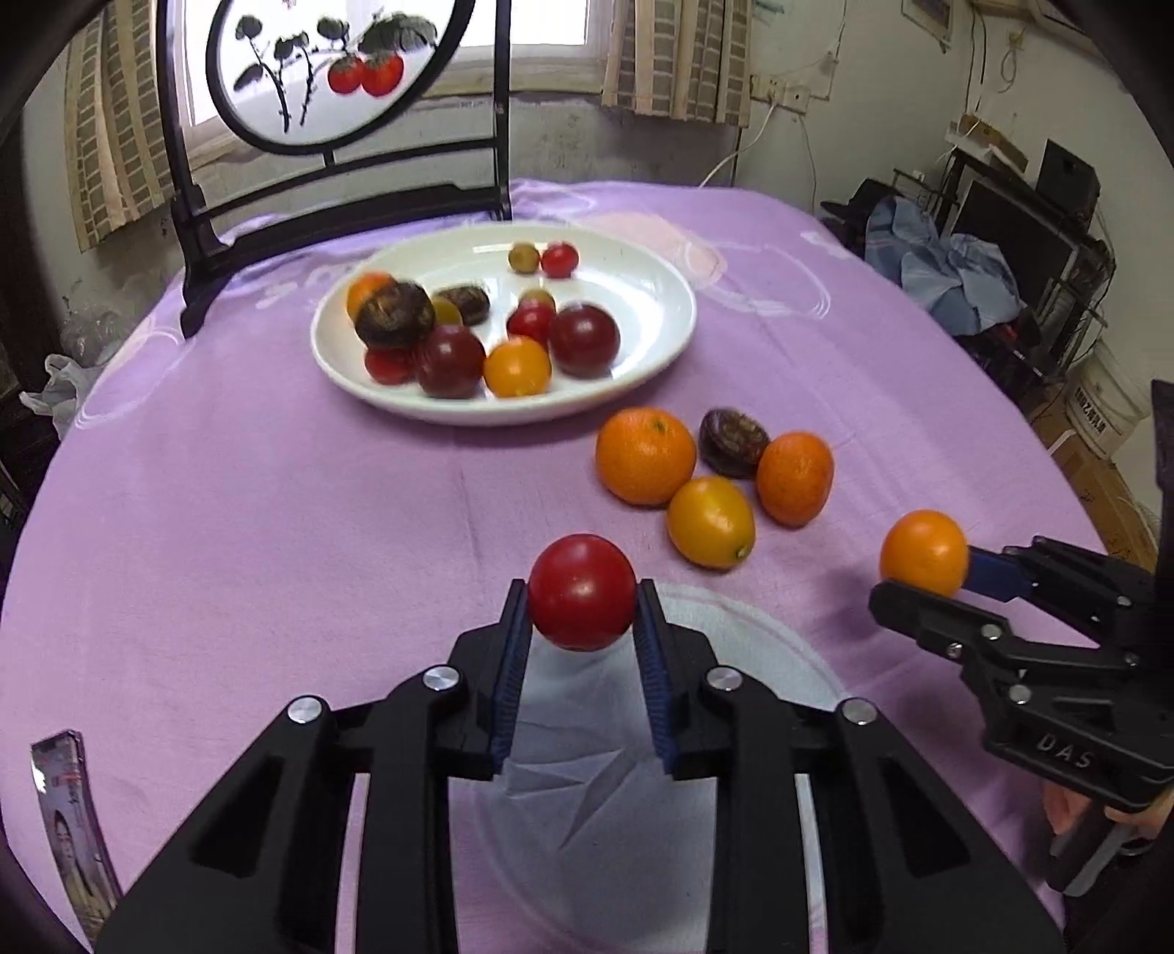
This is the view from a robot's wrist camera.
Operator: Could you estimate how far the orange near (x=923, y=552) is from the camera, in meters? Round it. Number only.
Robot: 0.12
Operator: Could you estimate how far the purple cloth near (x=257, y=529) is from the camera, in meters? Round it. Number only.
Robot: 0.19
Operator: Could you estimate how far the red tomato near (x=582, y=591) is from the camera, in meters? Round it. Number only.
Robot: 0.11
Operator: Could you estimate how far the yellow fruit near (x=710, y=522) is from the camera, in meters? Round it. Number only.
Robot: 0.17
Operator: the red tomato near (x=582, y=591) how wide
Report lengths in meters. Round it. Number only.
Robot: 0.03
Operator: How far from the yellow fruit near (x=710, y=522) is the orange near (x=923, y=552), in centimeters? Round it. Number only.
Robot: 8
